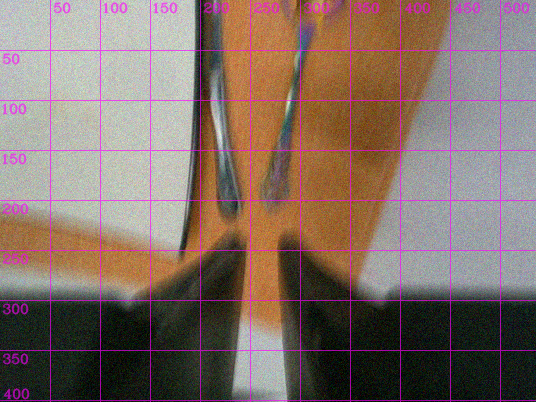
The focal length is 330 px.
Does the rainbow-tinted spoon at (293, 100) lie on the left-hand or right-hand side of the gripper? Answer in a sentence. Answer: To reach the rainbow-tinted spoon at (293, 100), the hand has to go right.
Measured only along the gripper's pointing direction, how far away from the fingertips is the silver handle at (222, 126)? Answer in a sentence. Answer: The forward distance from the fingertips along the tool axis to the silver handle at (222, 126) is 3.3in.
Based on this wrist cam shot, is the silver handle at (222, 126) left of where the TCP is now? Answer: yes
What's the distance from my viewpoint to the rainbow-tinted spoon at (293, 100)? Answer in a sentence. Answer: In camera coordinates, the rainbow-tinted spoon at (293, 100) has a depth of 7.5in.
